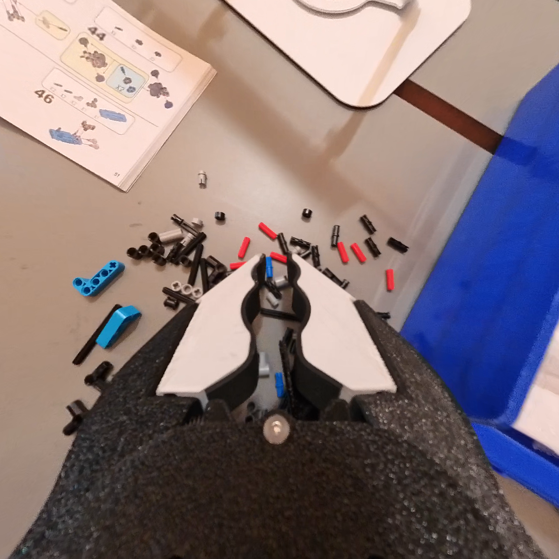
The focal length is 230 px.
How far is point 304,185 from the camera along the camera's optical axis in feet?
0.612

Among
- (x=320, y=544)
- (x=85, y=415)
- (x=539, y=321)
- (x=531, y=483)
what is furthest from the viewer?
(x=85, y=415)

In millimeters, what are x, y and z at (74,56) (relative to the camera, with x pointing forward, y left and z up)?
(183, 159, 174)

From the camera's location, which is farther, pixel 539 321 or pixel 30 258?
pixel 30 258

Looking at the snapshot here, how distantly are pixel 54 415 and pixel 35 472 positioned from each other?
35mm

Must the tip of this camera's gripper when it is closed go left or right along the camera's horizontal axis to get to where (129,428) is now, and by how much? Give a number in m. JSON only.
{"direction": "left", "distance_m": 0.034}

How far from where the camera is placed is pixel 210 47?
198mm

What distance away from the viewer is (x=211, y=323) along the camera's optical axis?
84 millimetres

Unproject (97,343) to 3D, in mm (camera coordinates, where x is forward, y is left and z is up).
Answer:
(164, 127, -45)

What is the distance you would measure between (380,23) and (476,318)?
260 millimetres

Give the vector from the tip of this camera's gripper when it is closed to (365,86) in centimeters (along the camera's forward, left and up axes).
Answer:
(4.4, -7.2, 14.6)

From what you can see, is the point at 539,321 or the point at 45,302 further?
the point at 45,302

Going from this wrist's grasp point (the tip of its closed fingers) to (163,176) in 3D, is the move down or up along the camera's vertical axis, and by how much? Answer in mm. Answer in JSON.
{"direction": "up", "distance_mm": 65}

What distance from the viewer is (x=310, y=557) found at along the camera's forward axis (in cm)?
3.6

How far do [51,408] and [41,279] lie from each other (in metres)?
0.089

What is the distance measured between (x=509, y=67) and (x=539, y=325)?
0.269 metres

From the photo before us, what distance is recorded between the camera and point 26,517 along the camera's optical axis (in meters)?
0.149

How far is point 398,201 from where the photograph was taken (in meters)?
0.188

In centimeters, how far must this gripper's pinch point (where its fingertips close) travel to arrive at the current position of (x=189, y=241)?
7.0

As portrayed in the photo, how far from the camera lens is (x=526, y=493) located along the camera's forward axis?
0.535 feet

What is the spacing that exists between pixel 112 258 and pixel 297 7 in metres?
0.261

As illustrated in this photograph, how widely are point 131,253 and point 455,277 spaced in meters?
0.217

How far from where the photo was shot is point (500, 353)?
0.281 ft

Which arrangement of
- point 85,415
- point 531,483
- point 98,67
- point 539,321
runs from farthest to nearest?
point 98,67 > point 85,415 > point 531,483 > point 539,321

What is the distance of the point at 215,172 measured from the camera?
7.26 inches

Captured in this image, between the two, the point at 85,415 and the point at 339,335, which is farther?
the point at 85,415

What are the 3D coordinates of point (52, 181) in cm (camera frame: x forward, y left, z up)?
(17.7, 17.1, 7.4)
